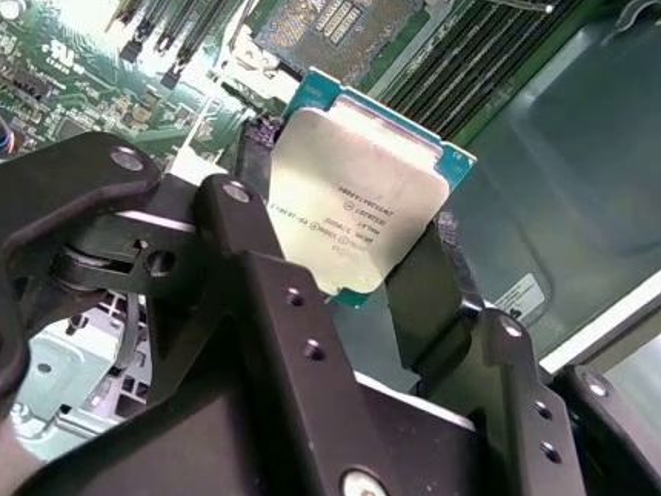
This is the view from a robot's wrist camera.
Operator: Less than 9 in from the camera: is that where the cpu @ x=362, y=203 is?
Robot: yes
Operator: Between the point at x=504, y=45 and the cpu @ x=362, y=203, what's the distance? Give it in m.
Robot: About 0.17 m, straight-line.
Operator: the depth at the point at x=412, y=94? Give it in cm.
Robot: It's roughly 29 cm from the lens.
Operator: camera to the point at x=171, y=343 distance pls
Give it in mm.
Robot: The camera is 104 mm from the point at x=171, y=343.
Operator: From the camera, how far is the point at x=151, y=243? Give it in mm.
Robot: Somewhere near 103 mm.
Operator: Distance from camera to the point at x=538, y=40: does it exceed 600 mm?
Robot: no
